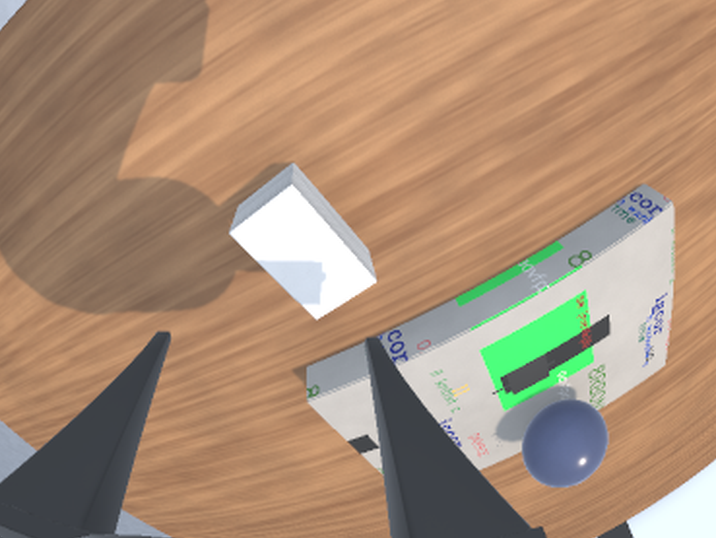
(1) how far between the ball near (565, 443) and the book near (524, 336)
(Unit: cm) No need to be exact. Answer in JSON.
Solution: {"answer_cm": 8}
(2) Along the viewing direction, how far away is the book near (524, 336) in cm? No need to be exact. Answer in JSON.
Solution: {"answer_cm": 23}
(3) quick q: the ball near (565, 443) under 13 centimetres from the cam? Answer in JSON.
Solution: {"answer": false}
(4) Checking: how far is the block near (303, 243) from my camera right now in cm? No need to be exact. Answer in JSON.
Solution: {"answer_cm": 17}
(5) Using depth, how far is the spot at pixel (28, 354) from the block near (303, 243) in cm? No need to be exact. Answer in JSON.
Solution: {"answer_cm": 25}
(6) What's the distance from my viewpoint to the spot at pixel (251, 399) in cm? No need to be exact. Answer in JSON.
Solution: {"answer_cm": 27}
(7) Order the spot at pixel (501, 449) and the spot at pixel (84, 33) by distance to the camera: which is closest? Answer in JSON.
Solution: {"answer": "spot at pixel (84, 33)"}
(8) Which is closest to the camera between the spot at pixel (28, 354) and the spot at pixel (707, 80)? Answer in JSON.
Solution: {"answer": "spot at pixel (707, 80)"}
